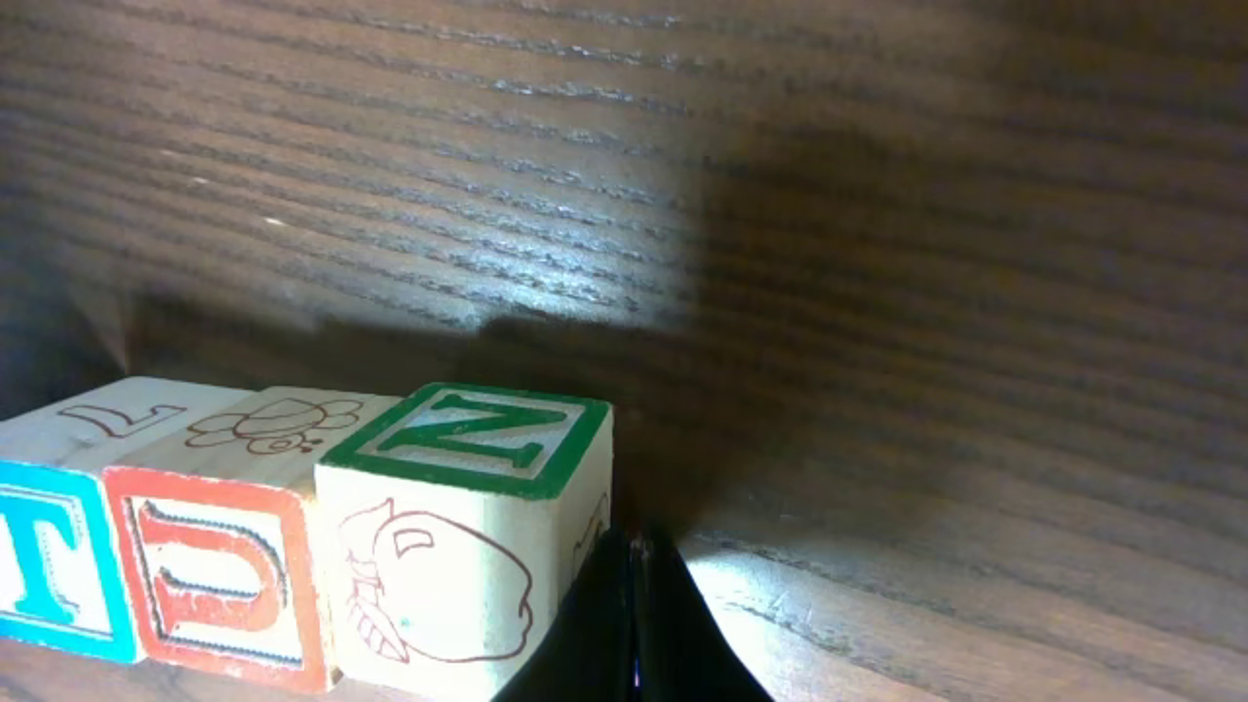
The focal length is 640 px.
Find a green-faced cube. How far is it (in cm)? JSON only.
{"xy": [465, 486], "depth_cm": 7.1}
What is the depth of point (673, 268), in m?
0.084
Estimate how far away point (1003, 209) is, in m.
0.073
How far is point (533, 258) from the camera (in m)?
0.088
